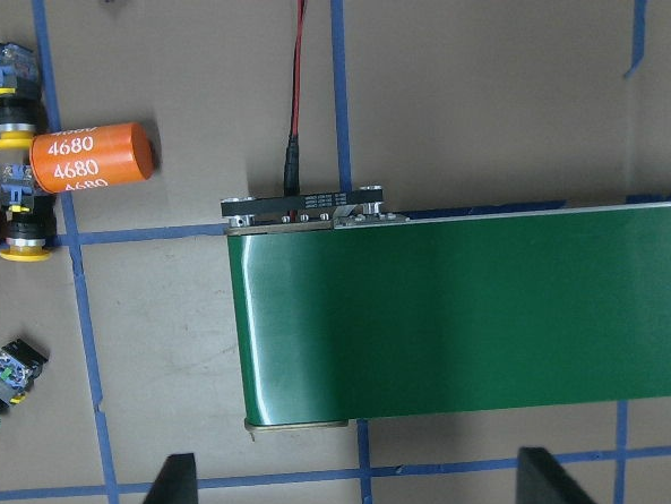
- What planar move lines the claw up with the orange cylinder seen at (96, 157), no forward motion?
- 7 inches left, then 5 inches up
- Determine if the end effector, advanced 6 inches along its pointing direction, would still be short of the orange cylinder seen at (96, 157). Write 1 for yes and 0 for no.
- 1
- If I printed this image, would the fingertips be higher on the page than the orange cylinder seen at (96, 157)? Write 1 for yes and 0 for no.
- 0
